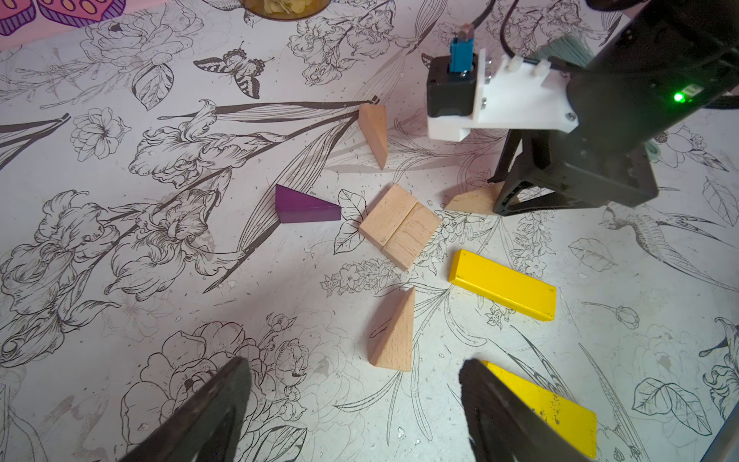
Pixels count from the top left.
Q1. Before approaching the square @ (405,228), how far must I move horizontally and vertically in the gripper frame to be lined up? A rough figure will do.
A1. Right by 2 in, down by 1 in

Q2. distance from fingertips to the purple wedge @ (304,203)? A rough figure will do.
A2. Approx. 6 in

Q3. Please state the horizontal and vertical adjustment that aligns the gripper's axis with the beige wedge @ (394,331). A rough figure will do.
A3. Right by 1 in, down by 3 in

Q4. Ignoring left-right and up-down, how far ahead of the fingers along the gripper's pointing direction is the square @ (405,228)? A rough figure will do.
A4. Approx. 6 in

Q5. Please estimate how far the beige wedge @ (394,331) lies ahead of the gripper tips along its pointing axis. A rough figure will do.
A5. Approx. 3 in

